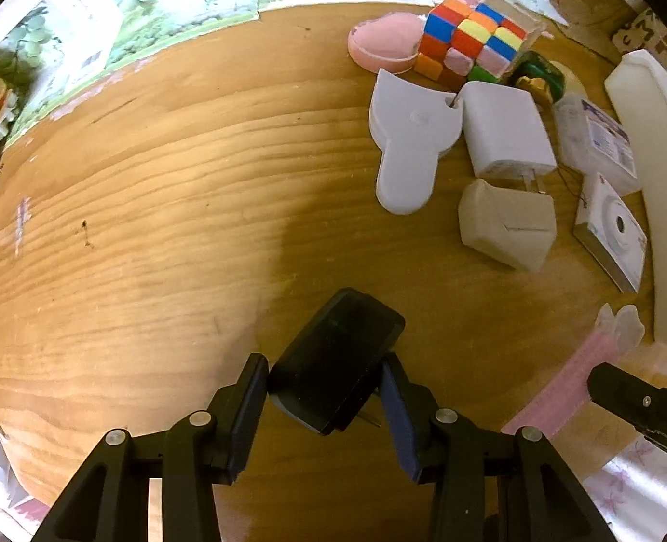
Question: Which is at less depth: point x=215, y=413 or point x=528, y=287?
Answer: point x=215, y=413

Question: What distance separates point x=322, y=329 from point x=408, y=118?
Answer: 120 mm

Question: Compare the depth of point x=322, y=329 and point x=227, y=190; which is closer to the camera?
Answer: point x=322, y=329

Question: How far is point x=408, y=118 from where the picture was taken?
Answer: 144 mm

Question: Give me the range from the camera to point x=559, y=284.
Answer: 161 mm

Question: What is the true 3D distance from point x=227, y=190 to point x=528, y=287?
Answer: 194 mm

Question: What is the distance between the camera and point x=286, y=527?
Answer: 147 mm

